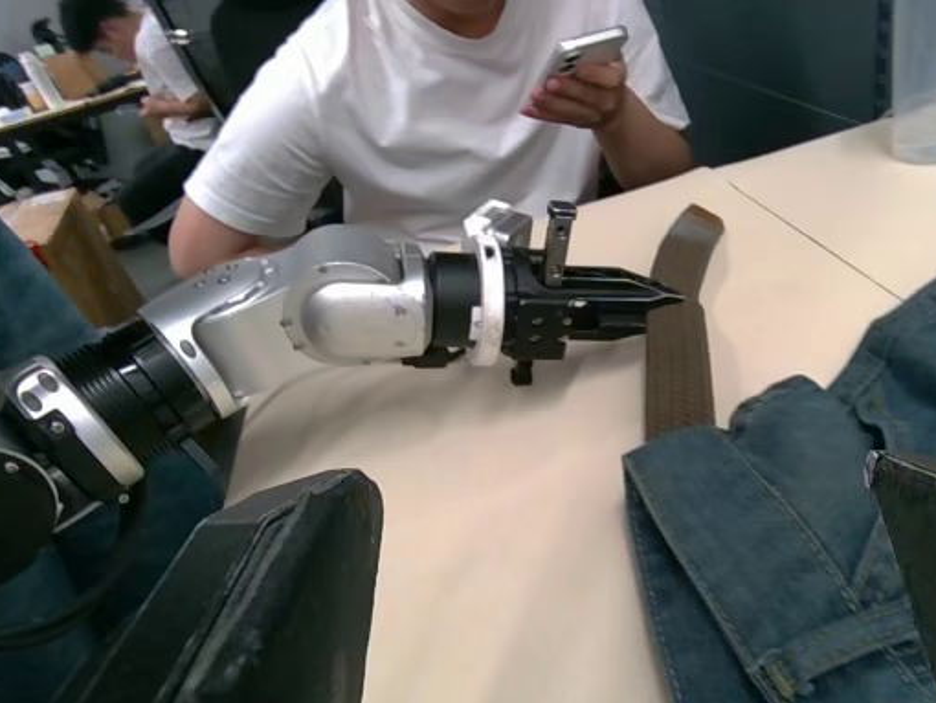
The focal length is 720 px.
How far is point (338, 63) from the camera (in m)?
0.70
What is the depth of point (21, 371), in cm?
28.7
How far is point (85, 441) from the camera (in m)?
0.29
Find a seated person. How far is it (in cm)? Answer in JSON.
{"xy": [439, 120], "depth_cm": 75.2}
